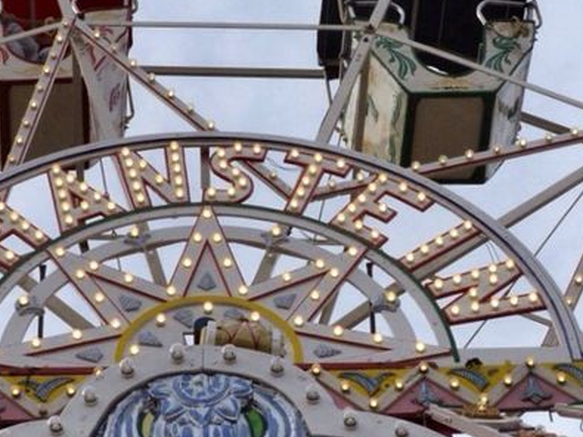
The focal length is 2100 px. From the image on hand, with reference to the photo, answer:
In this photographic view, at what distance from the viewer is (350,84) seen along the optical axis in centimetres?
1640

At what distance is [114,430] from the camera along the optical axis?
327 inches

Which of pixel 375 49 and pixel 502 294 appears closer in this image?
pixel 502 294

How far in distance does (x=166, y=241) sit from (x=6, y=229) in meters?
0.97

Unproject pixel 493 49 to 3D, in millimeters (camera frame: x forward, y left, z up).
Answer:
(18083, -1735, 1449)

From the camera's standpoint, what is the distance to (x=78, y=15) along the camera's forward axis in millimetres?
16877

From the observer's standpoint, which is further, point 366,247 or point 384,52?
point 384,52

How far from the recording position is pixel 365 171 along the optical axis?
13023 mm

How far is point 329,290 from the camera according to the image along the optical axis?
40.0ft

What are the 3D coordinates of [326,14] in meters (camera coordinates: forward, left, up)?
(20.13, -0.34, 1.95)

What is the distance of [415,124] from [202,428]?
9513 mm

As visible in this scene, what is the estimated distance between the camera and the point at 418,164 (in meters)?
16.8

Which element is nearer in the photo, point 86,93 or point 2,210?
point 2,210

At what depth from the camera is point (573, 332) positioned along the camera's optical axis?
11841mm

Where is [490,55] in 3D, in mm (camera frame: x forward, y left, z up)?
(18081, -1710, 1398)

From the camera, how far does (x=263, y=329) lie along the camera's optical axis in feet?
32.7

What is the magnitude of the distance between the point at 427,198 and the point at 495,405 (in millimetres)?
2243

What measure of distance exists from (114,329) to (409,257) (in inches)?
81.2

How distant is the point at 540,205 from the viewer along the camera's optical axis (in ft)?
50.0

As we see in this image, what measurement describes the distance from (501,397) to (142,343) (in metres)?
1.90

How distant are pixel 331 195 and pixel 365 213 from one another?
385 millimetres
